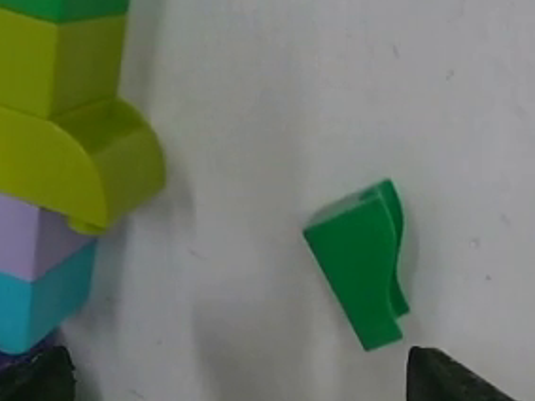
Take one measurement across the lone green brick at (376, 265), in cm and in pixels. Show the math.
True size ≈ 3.0 cm
Edges: (343, 198), (402, 317)
Apparent size = √((402 - 343)² + (317 - 198)²) = 133 px
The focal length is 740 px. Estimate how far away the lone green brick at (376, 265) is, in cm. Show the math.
Depth = focal length · true size / apparent size = 740 · 3.0 / 133 = 16.7 cm
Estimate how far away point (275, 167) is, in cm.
17.1
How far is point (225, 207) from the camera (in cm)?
17.8
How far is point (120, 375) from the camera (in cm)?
20.7
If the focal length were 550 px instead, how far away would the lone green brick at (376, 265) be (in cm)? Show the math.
Depth = focal length · true size / apparent size = 550 · 3.0 / 133 = 12.4 cm
